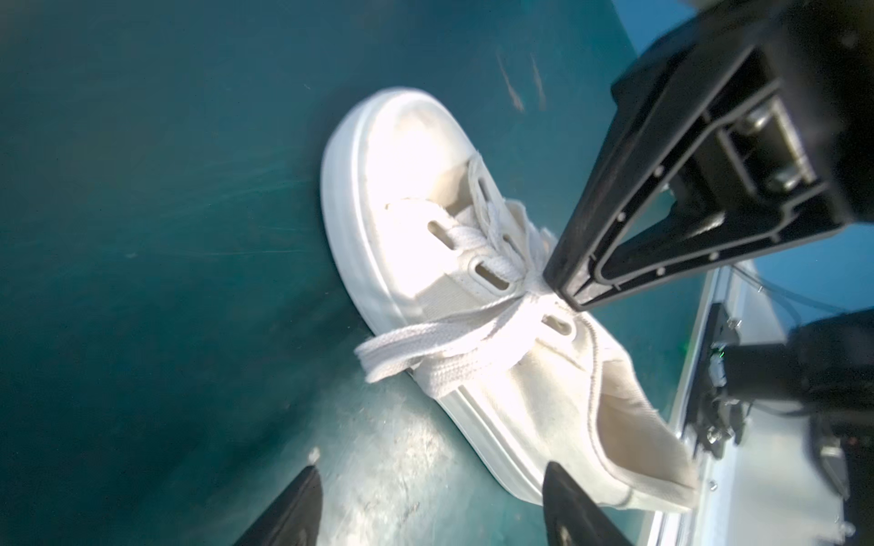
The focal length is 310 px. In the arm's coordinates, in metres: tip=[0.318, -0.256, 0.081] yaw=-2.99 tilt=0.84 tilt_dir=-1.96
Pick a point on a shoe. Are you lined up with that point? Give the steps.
Shoe: pixel (441, 253)
Where the gripper would land if lowered straight down: (358, 433)
Error right in the image ≈ 0.024 m
Error up in the image ≈ 0.079 m
Image right, in the arm's axes = (cos(yaw), sin(yaw)) = (cos(-2.99), sin(-2.99)) = (-0.989, -0.151)
Image up, in the arm's axes = (-sin(yaw), cos(yaw)) = (0.151, -0.989)
Move = error right × image right + error up × image up = 0.024 × (-0.989, -0.151) + 0.079 × (0.151, -0.989) = (-0.012, -0.082) m
Goal = tip + move = (0.318, -0.256) + (-0.012, -0.082) = (0.306, -0.338) m
Distance to move = √((-0.012)² + (-0.082)²) = 0.083 m
Lined up (within 0.02 m)? 0.083 ≥ 0.02, so no
